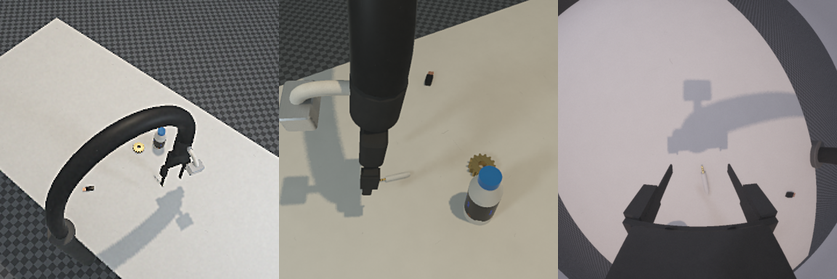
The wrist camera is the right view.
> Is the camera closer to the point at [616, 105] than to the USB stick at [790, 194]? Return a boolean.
true
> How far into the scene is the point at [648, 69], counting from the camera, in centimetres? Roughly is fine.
about 21cm
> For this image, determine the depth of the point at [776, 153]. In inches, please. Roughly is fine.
about 10in
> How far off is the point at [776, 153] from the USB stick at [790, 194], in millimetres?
about 135mm
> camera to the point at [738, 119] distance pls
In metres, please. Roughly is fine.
about 0.24m
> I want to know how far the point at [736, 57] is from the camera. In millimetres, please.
about 240mm
